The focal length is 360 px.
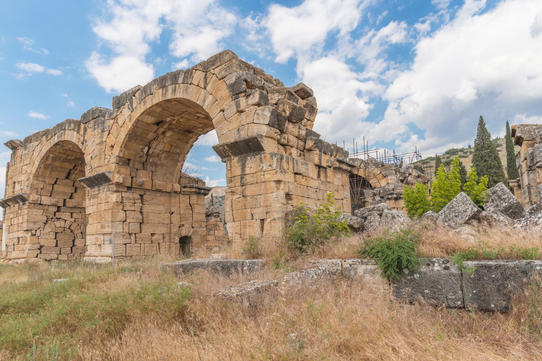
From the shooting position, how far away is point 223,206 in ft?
166

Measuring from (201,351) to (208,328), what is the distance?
489mm

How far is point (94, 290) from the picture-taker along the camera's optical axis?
16.6 ft

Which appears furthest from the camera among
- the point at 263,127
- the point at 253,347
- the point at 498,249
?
the point at 263,127

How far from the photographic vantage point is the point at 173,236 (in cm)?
1172

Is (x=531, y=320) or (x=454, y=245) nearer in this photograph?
(x=531, y=320)

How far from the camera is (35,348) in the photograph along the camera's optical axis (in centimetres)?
368

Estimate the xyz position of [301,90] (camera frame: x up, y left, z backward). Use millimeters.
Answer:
(2248, -768, -8891)

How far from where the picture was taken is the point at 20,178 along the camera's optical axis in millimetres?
14539

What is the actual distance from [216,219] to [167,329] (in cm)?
1257

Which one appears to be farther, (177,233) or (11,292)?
(177,233)

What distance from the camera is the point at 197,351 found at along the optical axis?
3121mm

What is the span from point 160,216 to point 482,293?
31.7ft

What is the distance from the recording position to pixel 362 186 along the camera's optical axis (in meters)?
21.0

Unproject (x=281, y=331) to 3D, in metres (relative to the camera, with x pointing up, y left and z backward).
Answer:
(-1.40, -0.10, -3.32)

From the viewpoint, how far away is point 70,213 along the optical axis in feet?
47.9

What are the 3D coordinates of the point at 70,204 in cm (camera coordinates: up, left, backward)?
(-100, 816, -1460)

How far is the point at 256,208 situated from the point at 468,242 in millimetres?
3898

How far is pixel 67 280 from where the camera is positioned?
20.4ft

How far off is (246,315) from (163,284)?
1.41 m

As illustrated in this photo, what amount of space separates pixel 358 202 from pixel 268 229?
45.5 ft

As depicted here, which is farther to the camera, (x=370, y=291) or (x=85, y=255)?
(x=85, y=255)

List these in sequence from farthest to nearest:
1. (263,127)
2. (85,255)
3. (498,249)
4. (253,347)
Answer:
(85,255)
(263,127)
(498,249)
(253,347)
